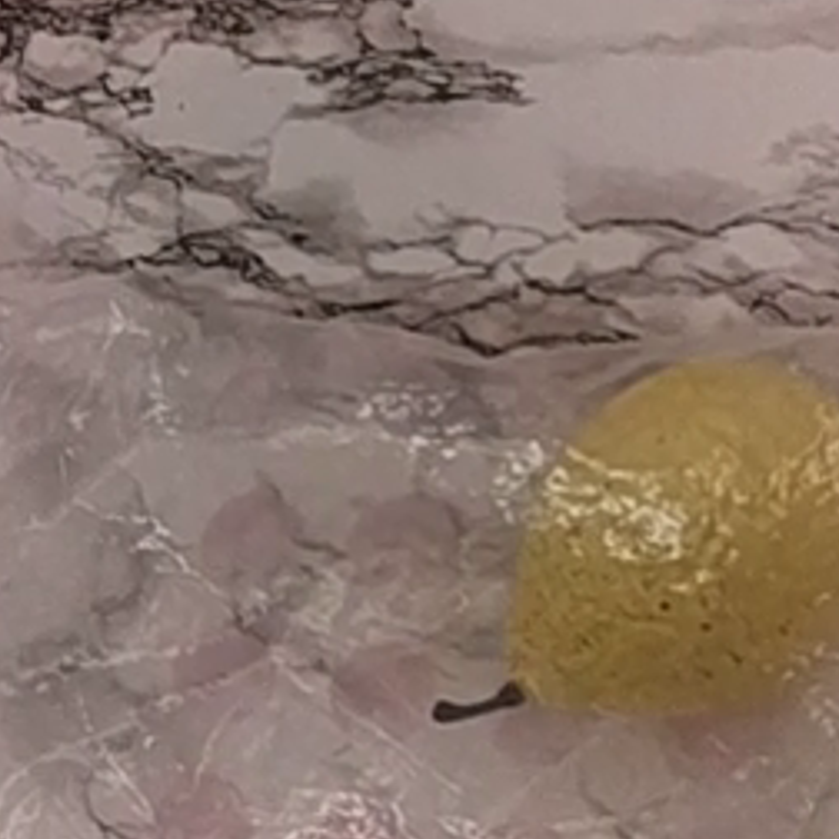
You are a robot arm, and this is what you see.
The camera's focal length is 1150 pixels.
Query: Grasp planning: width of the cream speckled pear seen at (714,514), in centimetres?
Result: About 6.6 cm.
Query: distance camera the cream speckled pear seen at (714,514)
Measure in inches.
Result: About 8.0 in.
